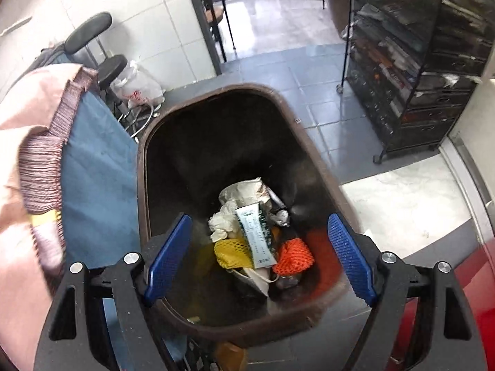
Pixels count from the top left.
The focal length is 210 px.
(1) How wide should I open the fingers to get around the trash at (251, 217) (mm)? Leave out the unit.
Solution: 44
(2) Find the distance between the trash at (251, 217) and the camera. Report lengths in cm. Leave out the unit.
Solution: 36.5
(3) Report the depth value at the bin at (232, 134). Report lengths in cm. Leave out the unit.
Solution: 36.3
